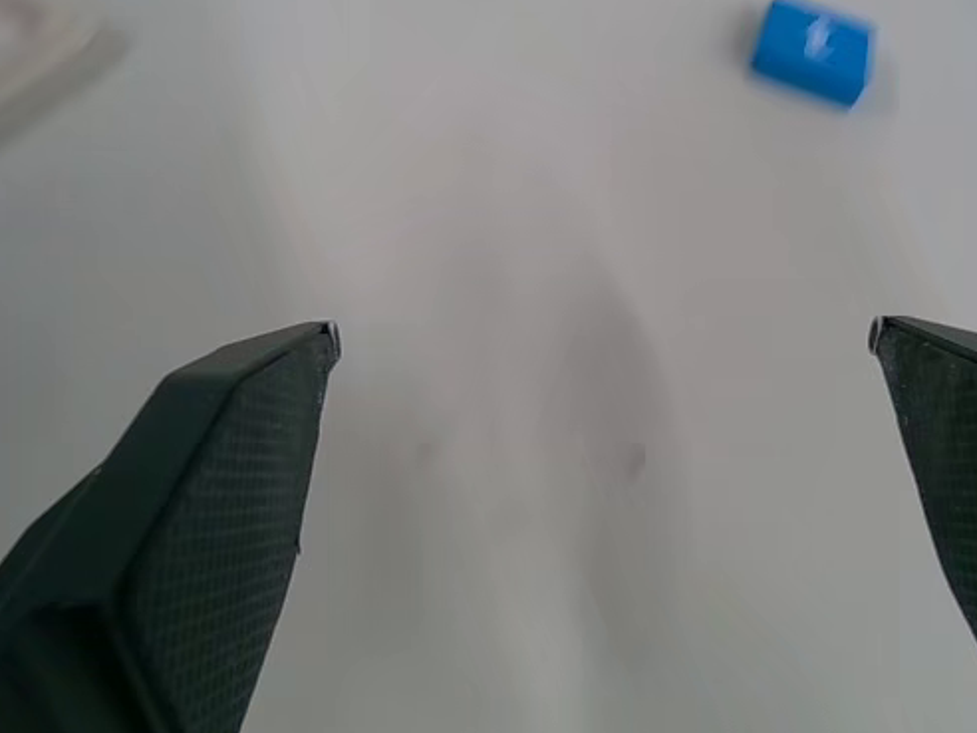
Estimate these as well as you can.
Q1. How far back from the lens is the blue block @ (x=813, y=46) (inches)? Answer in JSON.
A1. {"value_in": 7.8}

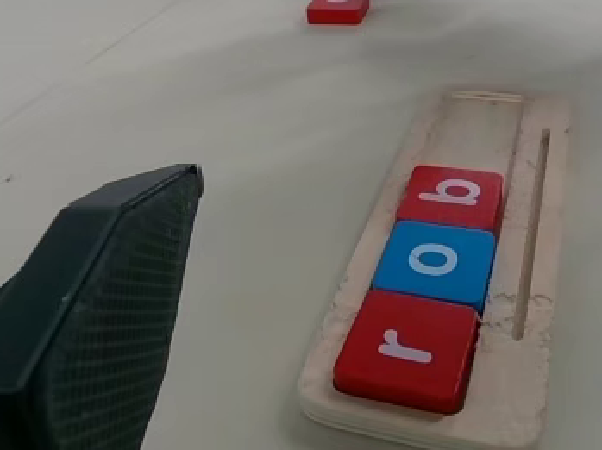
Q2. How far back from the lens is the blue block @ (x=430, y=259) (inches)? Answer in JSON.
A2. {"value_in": 7.5}

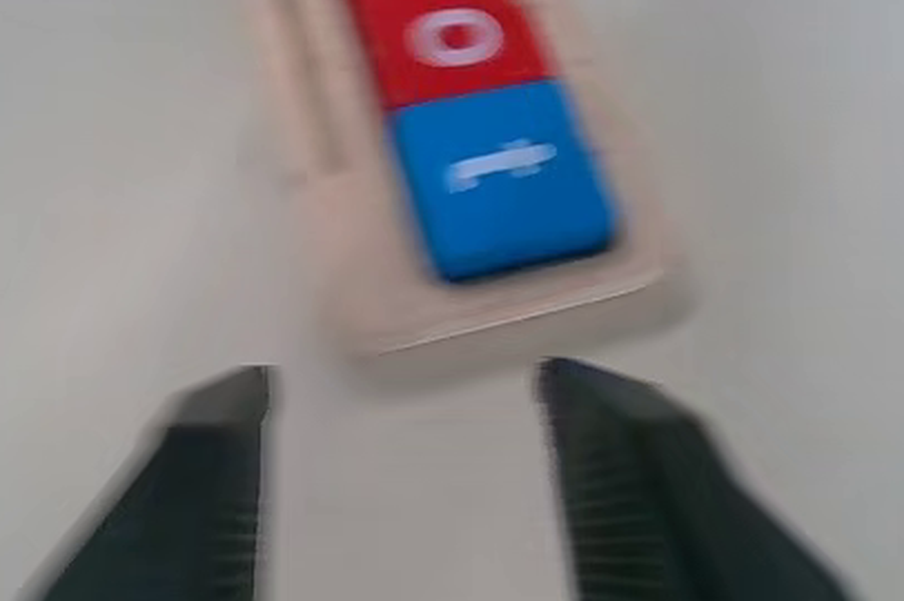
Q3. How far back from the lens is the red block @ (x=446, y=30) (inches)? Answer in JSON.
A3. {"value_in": 5.8}

